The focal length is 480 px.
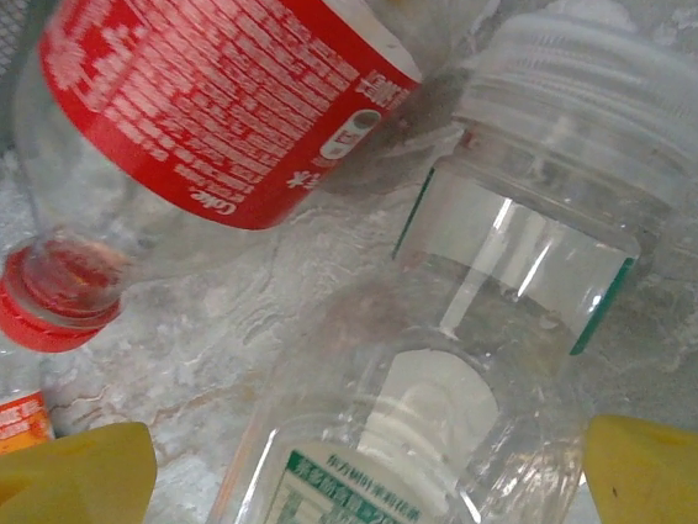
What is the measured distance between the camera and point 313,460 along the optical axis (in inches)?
3.11

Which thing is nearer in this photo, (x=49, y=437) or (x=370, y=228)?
(x=370, y=228)

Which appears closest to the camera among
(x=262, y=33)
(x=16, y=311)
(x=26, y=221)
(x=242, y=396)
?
(x=262, y=33)

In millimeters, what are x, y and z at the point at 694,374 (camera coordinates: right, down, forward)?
(78, 25, 105)

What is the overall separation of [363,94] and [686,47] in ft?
0.228

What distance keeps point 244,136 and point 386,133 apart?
53mm

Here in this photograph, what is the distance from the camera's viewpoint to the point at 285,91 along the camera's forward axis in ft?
0.257

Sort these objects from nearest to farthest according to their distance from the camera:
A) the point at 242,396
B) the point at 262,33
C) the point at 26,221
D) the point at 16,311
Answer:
the point at 262,33, the point at 16,311, the point at 242,396, the point at 26,221

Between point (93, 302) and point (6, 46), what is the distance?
89mm

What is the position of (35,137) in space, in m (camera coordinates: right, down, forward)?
(-0.062, -0.025, 0.097)

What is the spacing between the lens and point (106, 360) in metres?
0.188

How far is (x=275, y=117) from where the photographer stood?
0.081 m

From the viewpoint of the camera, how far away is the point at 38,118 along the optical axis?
0.093 metres

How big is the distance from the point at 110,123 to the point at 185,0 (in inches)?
0.97

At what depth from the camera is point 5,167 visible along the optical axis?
0.194 metres

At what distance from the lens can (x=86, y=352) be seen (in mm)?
192

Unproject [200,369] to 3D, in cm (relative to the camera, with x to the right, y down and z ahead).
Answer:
(-5.1, 3.7, 16.8)

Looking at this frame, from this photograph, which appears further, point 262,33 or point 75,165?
point 75,165

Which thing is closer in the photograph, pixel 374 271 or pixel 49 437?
pixel 374 271

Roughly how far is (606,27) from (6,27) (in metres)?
0.168

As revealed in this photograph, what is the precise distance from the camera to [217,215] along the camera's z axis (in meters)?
0.095

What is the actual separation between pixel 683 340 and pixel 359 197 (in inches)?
3.35

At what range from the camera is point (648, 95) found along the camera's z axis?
88 millimetres
